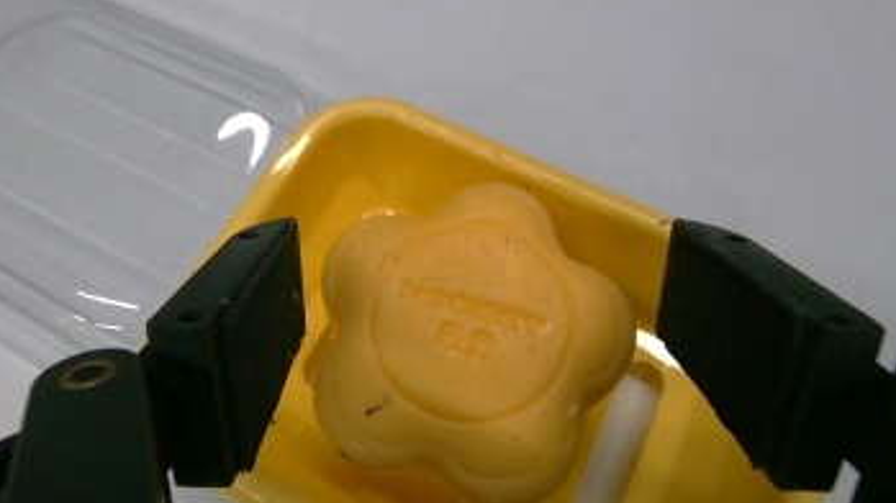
[request] With the gripper opened to 70 millimetres, will the soap near [476, 350] fit between the fingers?
[reply] yep
[request] Now find how far the soap near [476, 350] is from the yellow dish near [376, 160]. Answer in a sentence.
[reply] Taking depth into account, the yellow dish near [376, 160] and the soap near [476, 350] are 63 millimetres apart.
